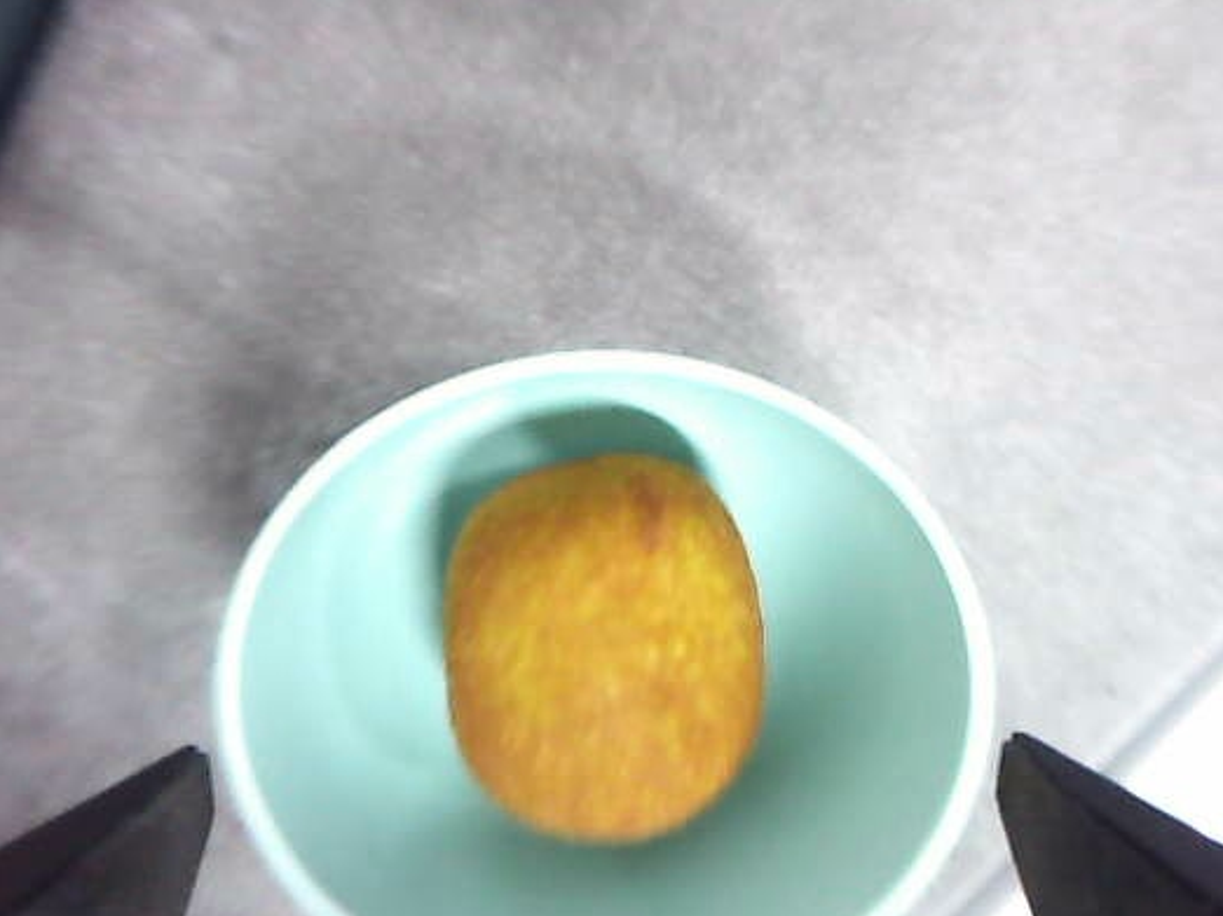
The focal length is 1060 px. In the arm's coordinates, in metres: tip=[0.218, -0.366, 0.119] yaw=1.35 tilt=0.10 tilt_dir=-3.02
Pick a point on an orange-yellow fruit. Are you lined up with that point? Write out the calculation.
Orange-yellow fruit: at (605, 645)
Where the gripper would land: (627, 607)
Gap right in the picture: about -0.004 m
Gap up in the picture: about -0.006 m
Picture right, in the arm's axes = (cos(yaw), sin(yaw)) = (cos(1.35), sin(1.35)) = (0.219, 0.976)
Picture up, in the arm's axes = (-sin(yaw), cos(yaw)) = (-0.976, 0.219)
Move = gap right * picture right + gap up * picture up = -0.004 * (0.219, 0.976) + (-0.006) * (-0.976, 0.219) = (0.005, -0.005) m
Goal = tip + move = (0.218, -0.366) + (0.005, -0.005) = (0.223, -0.371) m
Distance to move = sqrt(0.005^2 + (-0.005)^2) = 0.007 m
Lined up (within 0.02 m)? 0.007 < 0.02, so yes
